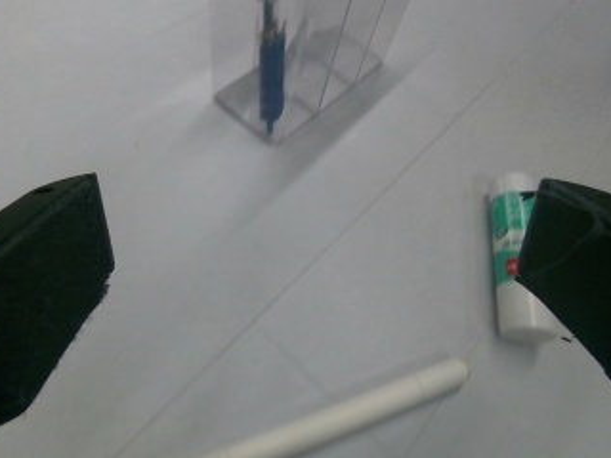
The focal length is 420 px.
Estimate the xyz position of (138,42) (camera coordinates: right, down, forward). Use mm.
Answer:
(-118, -131, 285)

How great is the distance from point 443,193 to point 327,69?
0.11m

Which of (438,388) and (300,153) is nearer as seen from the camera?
(438,388)

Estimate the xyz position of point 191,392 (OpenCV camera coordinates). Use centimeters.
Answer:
(-5.2, 7.4, 18.5)

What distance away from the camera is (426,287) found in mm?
232

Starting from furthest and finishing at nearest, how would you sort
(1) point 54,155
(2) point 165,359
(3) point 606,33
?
(3) point 606,33, (1) point 54,155, (2) point 165,359

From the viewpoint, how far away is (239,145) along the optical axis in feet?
0.84

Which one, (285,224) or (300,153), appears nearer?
(285,224)

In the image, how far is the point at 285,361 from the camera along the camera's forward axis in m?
0.20

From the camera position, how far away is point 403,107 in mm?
298

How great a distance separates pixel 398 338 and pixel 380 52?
0.20 m

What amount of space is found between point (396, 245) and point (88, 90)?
0.21 m

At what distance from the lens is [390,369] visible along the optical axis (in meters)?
0.21

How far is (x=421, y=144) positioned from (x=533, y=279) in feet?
0.70

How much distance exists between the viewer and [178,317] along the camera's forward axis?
0.20 metres

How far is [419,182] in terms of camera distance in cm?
26.7

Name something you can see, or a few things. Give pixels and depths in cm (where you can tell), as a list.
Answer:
- pen (268,58): 21.1 cm
- glue stick (512,273)
- white stick (350,413): 19.3 cm
- box (308,65): 22.1 cm

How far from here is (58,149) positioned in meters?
0.23
